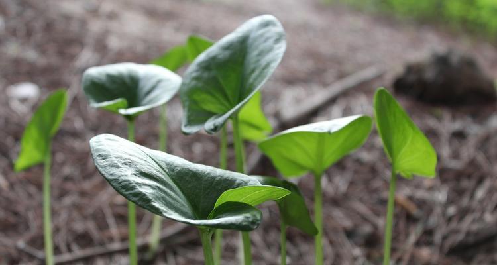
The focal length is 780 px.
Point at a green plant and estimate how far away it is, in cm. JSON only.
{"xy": [173, 65], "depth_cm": 53.3}
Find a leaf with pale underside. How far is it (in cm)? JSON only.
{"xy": [173, 185], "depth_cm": 36.2}
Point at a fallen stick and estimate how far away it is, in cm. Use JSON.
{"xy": [110, 246], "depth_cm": 55.5}
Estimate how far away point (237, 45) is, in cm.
43.5
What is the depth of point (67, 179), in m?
0.638
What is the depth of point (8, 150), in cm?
64.9
